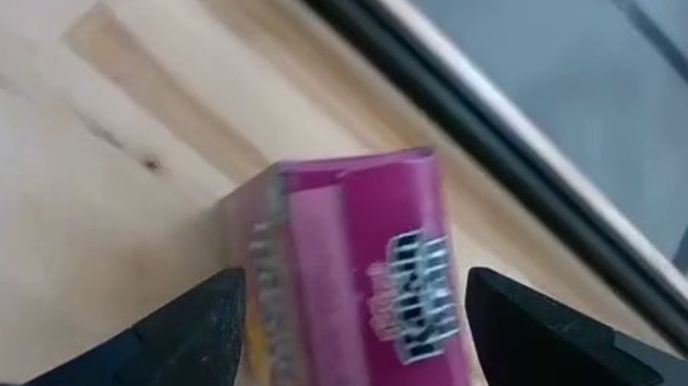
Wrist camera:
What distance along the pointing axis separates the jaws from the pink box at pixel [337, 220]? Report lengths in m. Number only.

0.010

